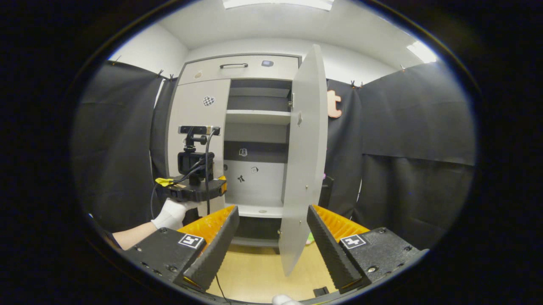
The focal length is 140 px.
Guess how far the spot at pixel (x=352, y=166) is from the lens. 1021 millimetres
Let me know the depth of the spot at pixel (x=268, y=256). 530 millimetres
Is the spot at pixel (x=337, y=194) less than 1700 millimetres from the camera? Yes
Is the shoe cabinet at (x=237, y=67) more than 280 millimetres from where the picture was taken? Yes
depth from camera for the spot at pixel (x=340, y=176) 1027 millimetres
